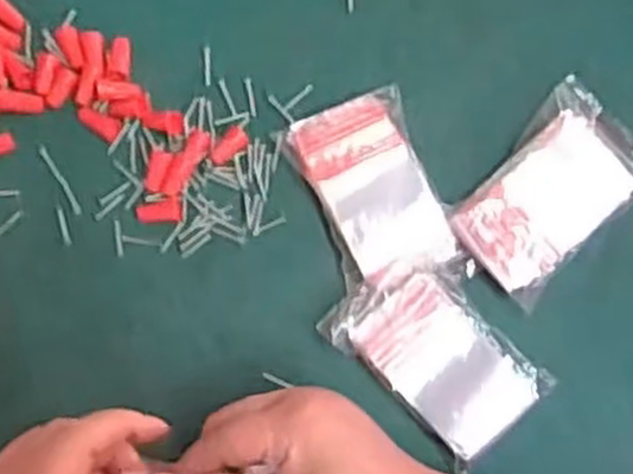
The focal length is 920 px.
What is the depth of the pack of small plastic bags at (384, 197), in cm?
49.7
